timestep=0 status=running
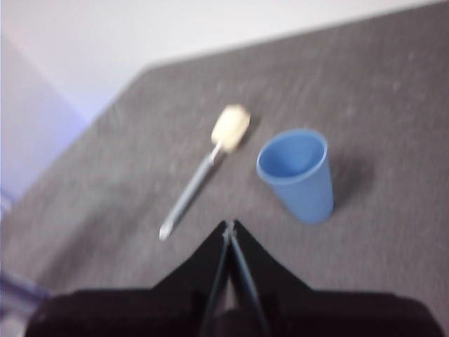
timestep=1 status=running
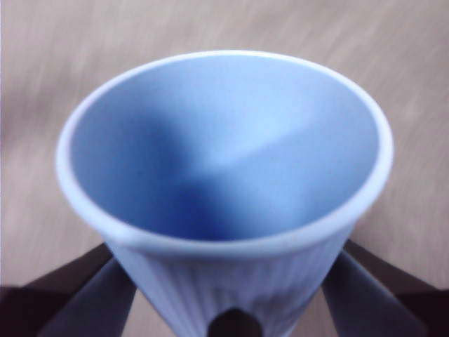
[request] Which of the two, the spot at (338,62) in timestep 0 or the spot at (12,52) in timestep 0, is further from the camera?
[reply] spot at (12,52) in timestep 0
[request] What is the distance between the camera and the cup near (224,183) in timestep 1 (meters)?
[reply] 0.132
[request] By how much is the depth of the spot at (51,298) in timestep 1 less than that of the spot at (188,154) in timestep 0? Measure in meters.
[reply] 0.574
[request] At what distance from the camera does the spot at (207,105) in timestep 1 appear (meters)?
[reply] 0.114
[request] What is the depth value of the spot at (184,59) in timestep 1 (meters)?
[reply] 0.104
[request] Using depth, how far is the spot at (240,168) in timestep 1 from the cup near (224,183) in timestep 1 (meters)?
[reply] 0.010
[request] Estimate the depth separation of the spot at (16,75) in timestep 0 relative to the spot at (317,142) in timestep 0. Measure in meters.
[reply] 0.960
